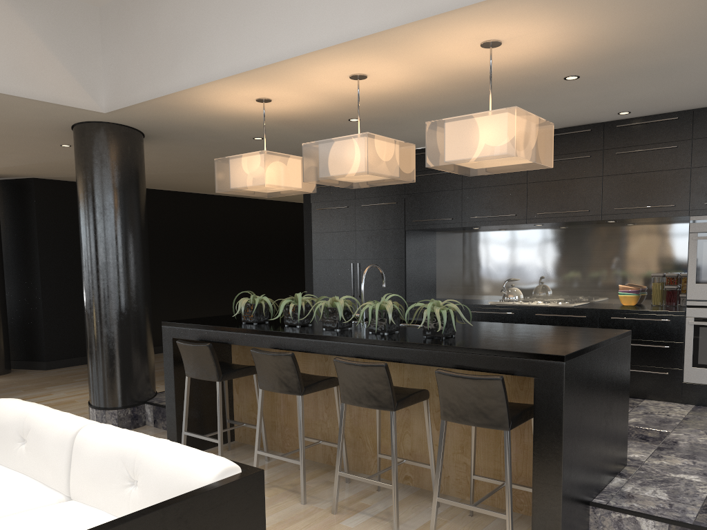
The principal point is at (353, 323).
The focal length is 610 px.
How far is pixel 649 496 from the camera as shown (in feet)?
10.8

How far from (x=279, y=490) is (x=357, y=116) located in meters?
3.13

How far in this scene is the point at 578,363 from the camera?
9.68 ft

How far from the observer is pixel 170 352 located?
15.3 feet

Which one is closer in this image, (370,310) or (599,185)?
(370,310)

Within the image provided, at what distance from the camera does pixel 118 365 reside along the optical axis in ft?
18.0

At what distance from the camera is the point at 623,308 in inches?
225

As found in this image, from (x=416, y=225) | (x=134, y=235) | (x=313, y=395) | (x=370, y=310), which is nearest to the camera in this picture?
(x=370, y=310)

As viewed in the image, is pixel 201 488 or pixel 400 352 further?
pixel 400 352

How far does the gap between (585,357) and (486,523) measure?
1.16 metres

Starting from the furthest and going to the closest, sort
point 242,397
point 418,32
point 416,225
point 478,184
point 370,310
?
point 416,225 → point 478,184 → point 242,397 → point 370,310 → point 418,32

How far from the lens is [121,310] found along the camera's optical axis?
5.47 m

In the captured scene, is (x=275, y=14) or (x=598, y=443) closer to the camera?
(x=598, y=443)

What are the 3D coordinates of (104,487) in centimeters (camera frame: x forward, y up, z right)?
(253, -68, -103)

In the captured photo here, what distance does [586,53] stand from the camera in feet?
12.0

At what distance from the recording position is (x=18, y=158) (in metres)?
6.99

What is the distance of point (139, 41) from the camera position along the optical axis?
4582 millimetres

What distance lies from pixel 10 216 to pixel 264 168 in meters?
6.15

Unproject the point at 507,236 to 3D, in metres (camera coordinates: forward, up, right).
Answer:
(6.91, 0.99, 1.74)

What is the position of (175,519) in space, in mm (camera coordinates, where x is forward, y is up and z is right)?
(1967, -635, -574)

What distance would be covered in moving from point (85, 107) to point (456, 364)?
367 centimetres

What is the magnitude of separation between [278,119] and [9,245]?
5.58 metres

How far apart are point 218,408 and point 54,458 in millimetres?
1567
